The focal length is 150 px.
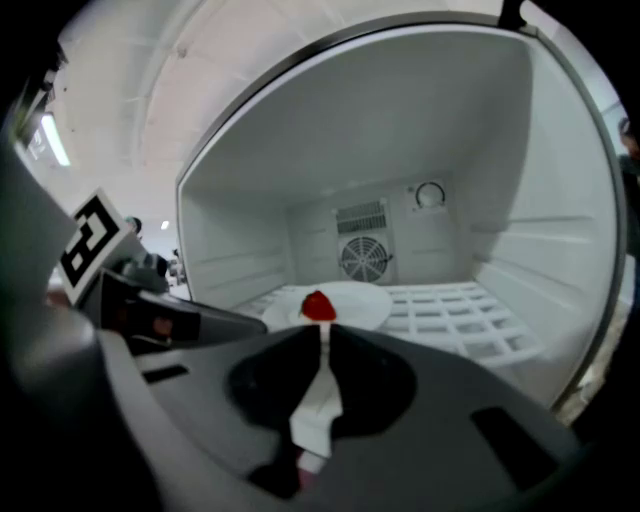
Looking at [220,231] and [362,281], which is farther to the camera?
[362,281]

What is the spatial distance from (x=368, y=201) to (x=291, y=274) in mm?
223

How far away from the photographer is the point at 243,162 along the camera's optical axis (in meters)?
0.14

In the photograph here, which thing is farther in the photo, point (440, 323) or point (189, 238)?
point (189, 238)

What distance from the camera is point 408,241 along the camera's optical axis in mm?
222

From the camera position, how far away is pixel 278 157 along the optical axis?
5.54 inches

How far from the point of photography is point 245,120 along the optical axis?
0.08 meters

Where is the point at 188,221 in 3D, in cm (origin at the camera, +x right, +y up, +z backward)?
(-18.3, 4.1, -16.3)

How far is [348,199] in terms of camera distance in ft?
0.85

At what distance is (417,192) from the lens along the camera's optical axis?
8.03 inches

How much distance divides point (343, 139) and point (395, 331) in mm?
185

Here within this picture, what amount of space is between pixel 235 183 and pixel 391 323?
0.828 ft

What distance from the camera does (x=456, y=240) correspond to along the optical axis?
0.18 meters

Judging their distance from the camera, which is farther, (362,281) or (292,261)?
(292,261)

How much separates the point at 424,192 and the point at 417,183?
0.02 metres

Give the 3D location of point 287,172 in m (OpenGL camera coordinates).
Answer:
(-0.045, 0.101, -0.176)

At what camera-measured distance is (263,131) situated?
100 mm

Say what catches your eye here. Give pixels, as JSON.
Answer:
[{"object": "plate", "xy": [359, 299]}]
